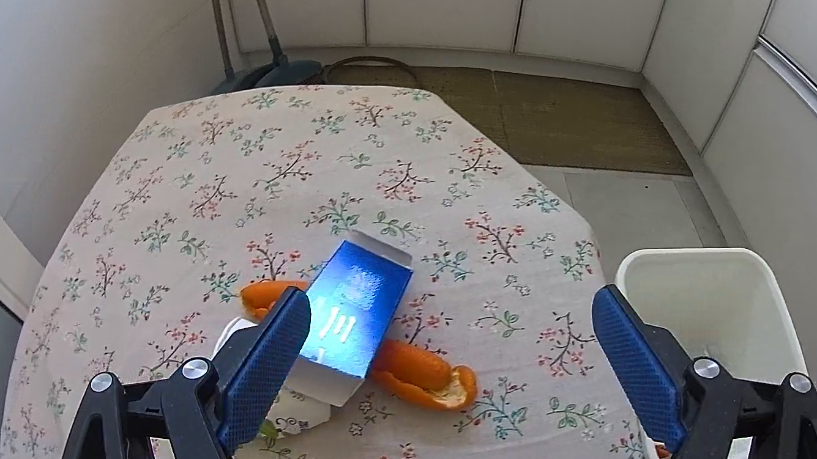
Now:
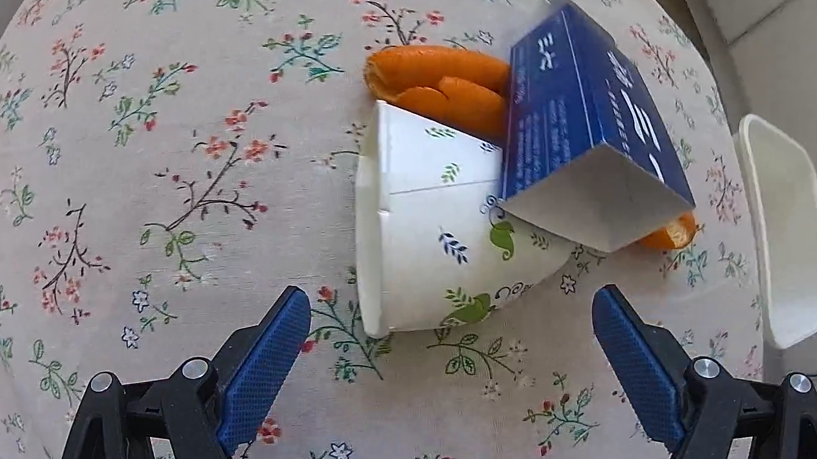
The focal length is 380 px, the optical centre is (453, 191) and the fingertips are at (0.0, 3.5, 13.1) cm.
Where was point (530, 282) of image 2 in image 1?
[304, 420]
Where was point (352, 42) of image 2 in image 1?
[244, 278]
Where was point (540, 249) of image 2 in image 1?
[298, 400]
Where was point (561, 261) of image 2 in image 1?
[325, 413]
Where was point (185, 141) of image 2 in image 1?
[163, 329]
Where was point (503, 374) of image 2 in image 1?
out of view
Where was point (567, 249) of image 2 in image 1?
[324, 406]
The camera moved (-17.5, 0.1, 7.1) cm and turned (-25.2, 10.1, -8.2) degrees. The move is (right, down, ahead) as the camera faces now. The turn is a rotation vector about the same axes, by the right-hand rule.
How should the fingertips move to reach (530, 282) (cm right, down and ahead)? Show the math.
Match in image 1: (304, 420)
Lens distortion: too large to triangulate
Estimated depth ≈ 13.9 cm
Right of the camera ≈ 2.9 cm
Down from the camera ≈ 3.5 cm
Offset = (right, down, depth) - fingertips = (2.9, 3.5, 13.9) - (0.0, 3.5, 13.1) = (2.9, 0.0, 0.8) cm
Between the fingers? maybe
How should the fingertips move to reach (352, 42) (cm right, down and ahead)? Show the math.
Match in image 1: (244, 278)
Lens distortion: too large to triangulate
Estimated depth ≈ 17.4 cm
Right of the camera ≈ -5.1 cm
Down from the camera ≈ -7.4 cm
Offset = (right, down, depth) - fingertips = (-5.1, -7.4, 17.4) - (0.0, 3.5, 13.1) = (-5.1, -10.9, 4.3) cm
Between the fingers? no
